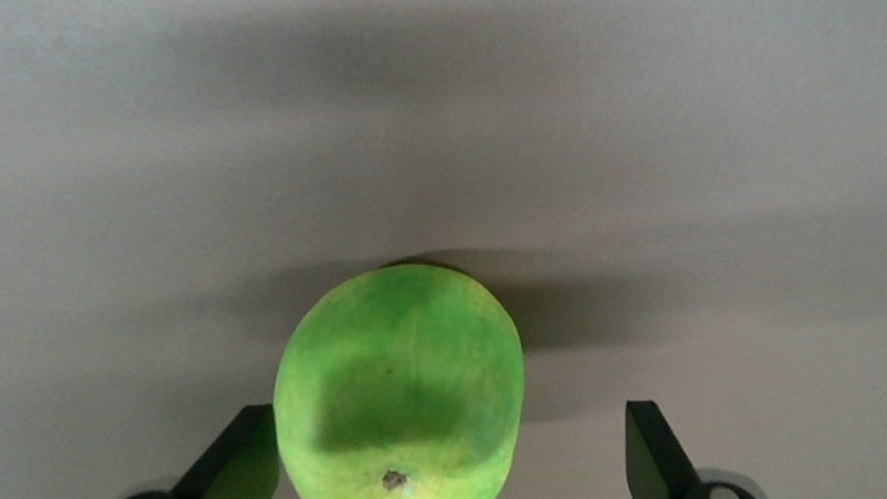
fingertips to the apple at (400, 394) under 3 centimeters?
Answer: yes
